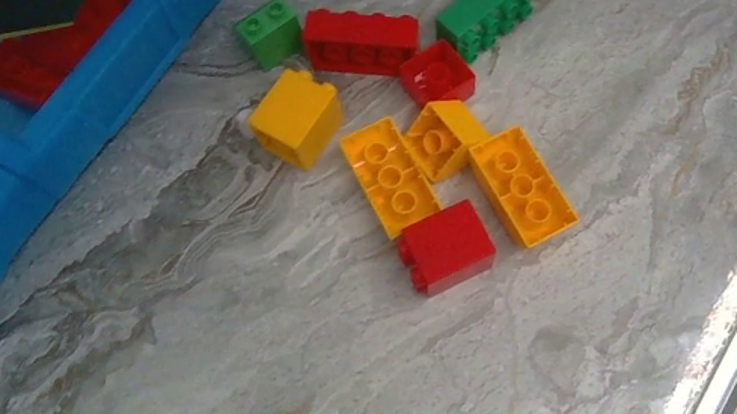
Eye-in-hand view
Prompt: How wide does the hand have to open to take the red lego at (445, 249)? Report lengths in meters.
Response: around 0.041 meters

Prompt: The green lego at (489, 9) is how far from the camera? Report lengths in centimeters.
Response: around 33.6 centimeters

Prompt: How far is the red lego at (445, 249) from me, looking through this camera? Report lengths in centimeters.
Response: around 29.3 centimeters

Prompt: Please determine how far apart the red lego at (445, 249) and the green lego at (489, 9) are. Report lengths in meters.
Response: around 0.144 meters

